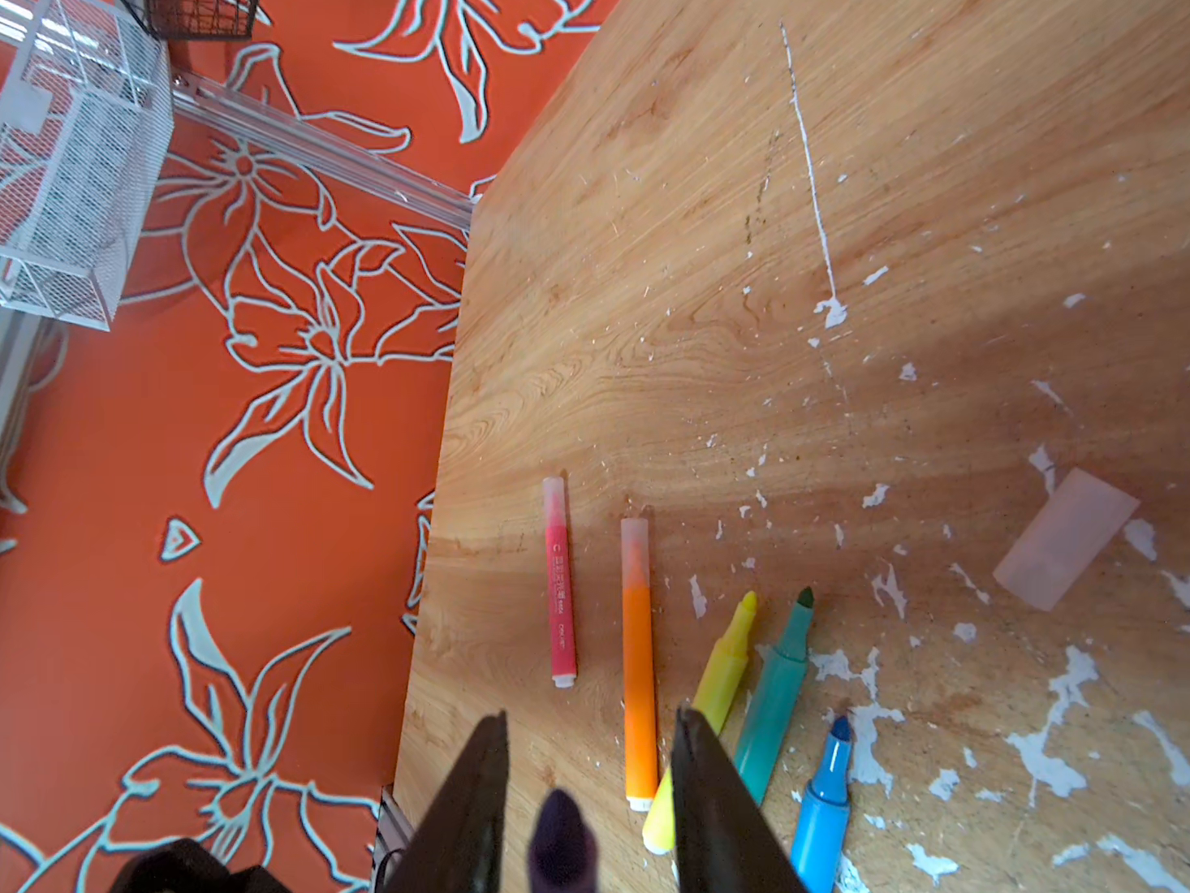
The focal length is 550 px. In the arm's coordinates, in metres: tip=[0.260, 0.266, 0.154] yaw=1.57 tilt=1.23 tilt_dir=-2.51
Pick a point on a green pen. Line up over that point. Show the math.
Green pen: at (779, 688)
Where the gripper would land: (1002, 720)
Offset right in the image ≈ -0.070 m
Offset up in the image ≈ 0.007 m
Image right, in the arm's axes = (cos(yaw), sin(yaw)) = (cos(1.57), sin(1.57)) = (0.001, 1.000)
Image up, in the arm's axes = (-sin(yaw), cos(yaw)) = (-1.000, 0.001)
Move = offset right × image right + offset up × image up = -0.070 × (0.001, 1.000) + 0.007 × (-1.000, 0.001) = (-0.007, -0.070) m
Target = tip + move = (0.260, 0.266) + (-0.007, -0.070) = (0.253, 0.196) m
Length of the move = √((-0.007)² + (-0.070)²) = 0.070 m
Lined up already (within 0.02 m)? 0.070 ≥ 0.02, so no
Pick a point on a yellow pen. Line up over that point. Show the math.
Yellow pen: at (730, 654)
Where the gripper would land: (1002, 720)
Offset right in the image ≈ -0.095 m
Offset up in the image ≈ 0.019 m
Image right, in the arm's axes = (cos(yaw), sin(yaw)) = (cos(1.57), sin(1.57)) = (0.001, 1.000)
Image up, in the arm's axes = (-sin(yaw), cos(yaw)) = (-1.000, 0.001)
Move = offset right × image right + offset up × image up = -0.095 × (0.001, 1.000) + 0.019 × (-1.000, 0.001) = (-0.019, -0.095) m
Target = tip + move = (0.260, 0.266) + (-0.019, -0.095) = (0.241, 0.171) m
Length of the move = √((-0.019)² + (-0.095)²) = 0.097 m
Lined up already (within 0.02 m)? 0.097 ≥ 0.02, so no
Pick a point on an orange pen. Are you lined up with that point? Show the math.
Orange pen: at (633, 529)
Where the gripper would land: (1002, 720)
Offset right in the image ≈ -0.159 m
Offset up in the image ≈ 0.083 m
Image right, in the arm's axes = (cos(yaw), sin(yaw)) = (cos(1.57), sin(1.57)) = (0.001, 1.000)
Image up, in the arm's axes = (-sin(yaw), cos(yaw)) = (-1.000, 0.001)
Move = offset right × image right + offset up × image up = -0.159 × (0.001, 1.000) + 0.083 × (-1.000, 0.001) = (-0.083, -0.159) m
Target = tip + move = (0.260, 0.266) + (-0.083, -0.159) = (0.177, 0.107) m
Length of the move = √((-0.083)² + (-0.159)²) = 0.179 m
Lined up (within 0.02 m)? 0.179 ≥ 0.02, so no
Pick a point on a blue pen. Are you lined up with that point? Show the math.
Blue pen: at (828, 810)
Where the gripper would land: (1002, 720)
Offset right in the image ≈ -0.056 m
Offset up in the image ≈ -0.028 m
Image right, in the arm's axes = (cos(yaw), sin(yaw)) = (cos(1.57), sin(1.57)) = (0.001, 1.000)
Image up, in the arm's axes = (-sin(yaw), cos(yaw)) = (-1.000, 0.001)
Move = offset right × image right + offset up × image up = -0.056 × (0.001, 1.000) + (-0.028) × (-1.000, 0.001) = (0.028, -0.056) m
Target = tip + move = (0.260, 0.266) + (0.028, -0.056) = (0.288, 0.210) m
Length of the move = √(0.028² + (-0.056)²) = 0.063 m
Lined up (within 0.02 m)? 0.063 ≥ 0.02, so no
